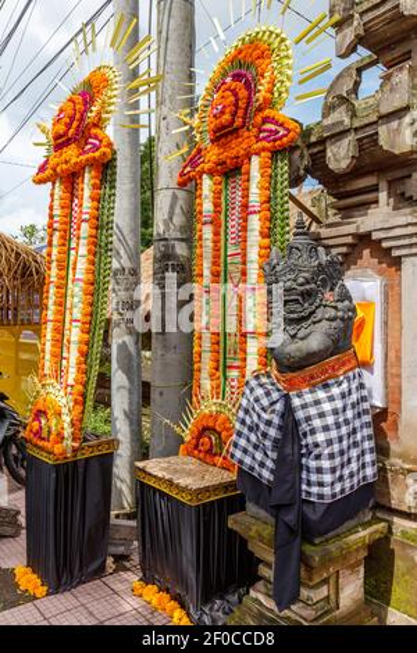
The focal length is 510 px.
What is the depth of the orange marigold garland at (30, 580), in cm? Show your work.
Endpoints: (15, 567), (44, 597)
True size ≈ 33.5 cm
Size in pixels = √((44 − 15)² + (597 − 567)²) = 42 px
Depth = focal length × true size ÷ size in pixels = 510 × 33.5 ÷ 42 = 406.8 cm
